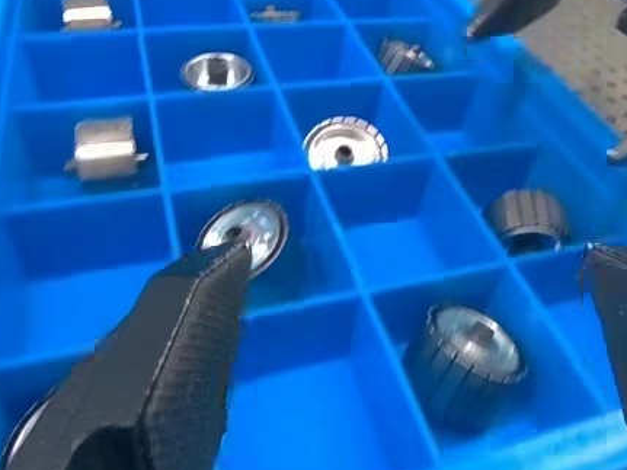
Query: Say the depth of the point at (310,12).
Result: Roughly 33.2 centimeters
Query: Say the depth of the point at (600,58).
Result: Roughly 38.3 centimeters
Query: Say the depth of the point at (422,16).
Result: Roughly 31.5 centimeters
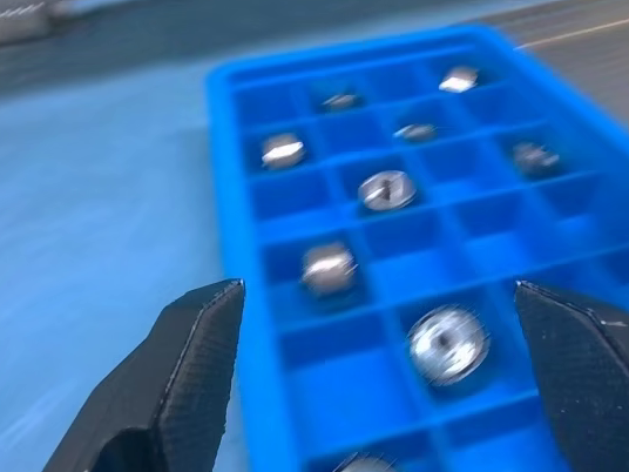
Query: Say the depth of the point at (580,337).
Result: Roughly 7.8 centimeters
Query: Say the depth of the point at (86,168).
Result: Roughly 37.8 centimeters
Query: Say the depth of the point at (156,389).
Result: Roughly 6.6 centimeters
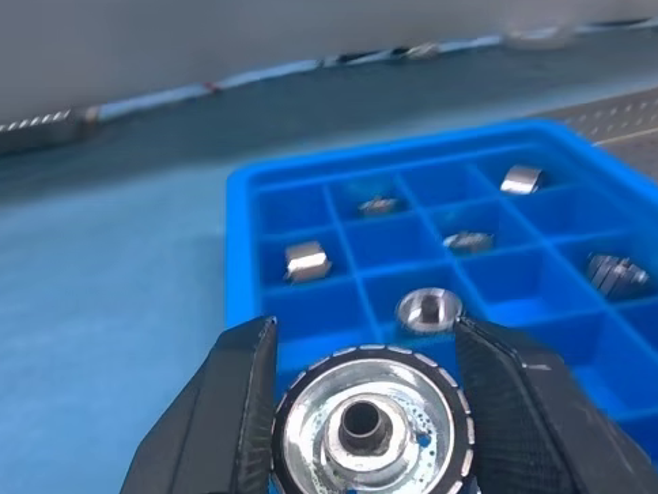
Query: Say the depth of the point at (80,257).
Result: Roughly 41.0 centimeters
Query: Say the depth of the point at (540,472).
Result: Roughly 6.7 centimeters
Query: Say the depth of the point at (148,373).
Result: Roughly 29.3 centimeters
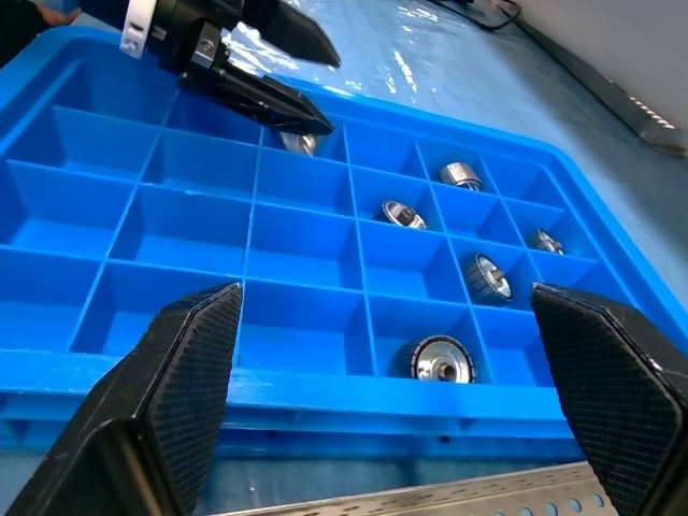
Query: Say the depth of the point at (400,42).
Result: Roughly 59.9 centimeters
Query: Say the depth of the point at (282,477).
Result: Roughly 16.7 centimeters
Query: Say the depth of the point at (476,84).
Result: Roughly 56.5 centimeters
